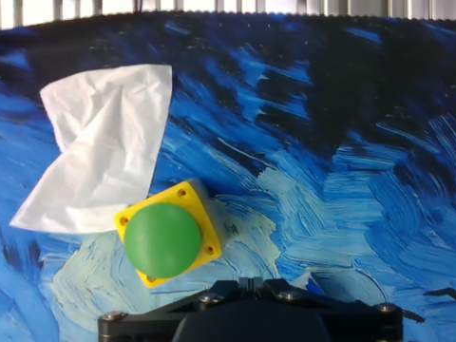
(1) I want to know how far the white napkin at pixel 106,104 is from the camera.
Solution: About 41.2 centimetres.
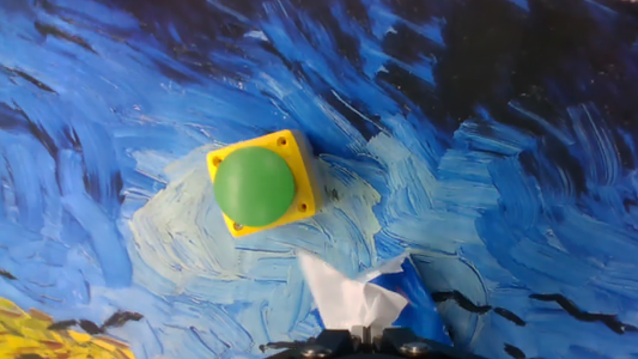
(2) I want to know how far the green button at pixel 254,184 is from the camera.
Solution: About 38.9 centimetres.
